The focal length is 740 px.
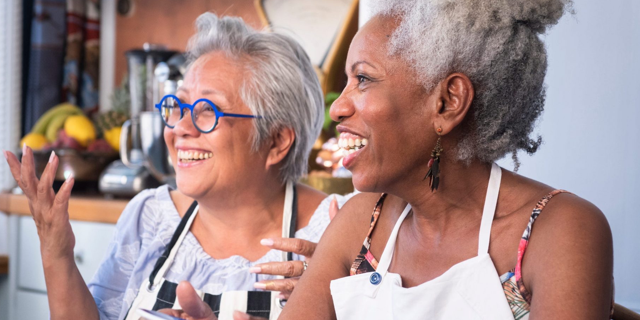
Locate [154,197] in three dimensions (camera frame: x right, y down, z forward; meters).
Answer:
(-0.39, 0.09, 1.72)

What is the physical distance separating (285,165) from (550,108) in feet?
2.17

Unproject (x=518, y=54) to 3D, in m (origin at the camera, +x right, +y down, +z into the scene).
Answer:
(0.28, -0.15, 1.08)

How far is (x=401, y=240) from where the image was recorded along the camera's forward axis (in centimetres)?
121

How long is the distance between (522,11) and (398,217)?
1.25 feet

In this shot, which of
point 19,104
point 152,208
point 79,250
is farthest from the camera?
point 19,104

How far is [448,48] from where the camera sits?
1073 mm

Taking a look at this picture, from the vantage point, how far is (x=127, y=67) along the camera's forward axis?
307cm

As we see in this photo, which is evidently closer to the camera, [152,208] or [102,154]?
[152,208]

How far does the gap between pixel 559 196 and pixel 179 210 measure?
94 cm

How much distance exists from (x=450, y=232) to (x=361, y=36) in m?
0.33

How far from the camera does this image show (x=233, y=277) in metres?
1.53

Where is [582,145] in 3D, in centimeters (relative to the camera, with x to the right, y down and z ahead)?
(62, -3, 178)

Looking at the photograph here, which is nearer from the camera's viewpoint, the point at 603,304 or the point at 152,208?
the point at 603,304

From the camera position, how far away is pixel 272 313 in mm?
1446

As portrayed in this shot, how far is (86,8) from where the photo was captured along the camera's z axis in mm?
3049

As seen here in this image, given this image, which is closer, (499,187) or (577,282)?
(577,282)

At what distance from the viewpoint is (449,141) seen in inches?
44.1

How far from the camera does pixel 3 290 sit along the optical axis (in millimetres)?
2672

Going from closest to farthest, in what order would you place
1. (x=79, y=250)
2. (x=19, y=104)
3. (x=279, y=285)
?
(x=279, y=285) → (x=79, y=250) → (x=19, y=104)

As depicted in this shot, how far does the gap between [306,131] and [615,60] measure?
0.73 metres

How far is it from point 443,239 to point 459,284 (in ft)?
0.32

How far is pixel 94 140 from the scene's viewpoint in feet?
8.99
